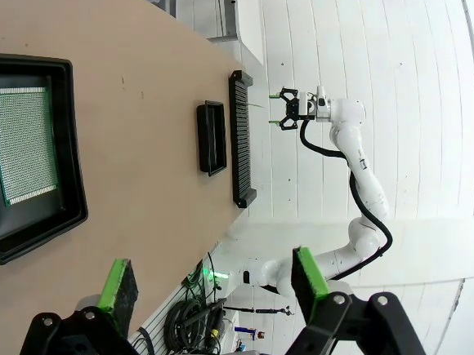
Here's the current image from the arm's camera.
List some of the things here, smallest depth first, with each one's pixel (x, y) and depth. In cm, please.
- small black tray: [212, 155]; 82.4 cm
- coiled black cable: [177, 337]; 84.2 cm
- black slotted rack: [243, 194]; 108.0 cm

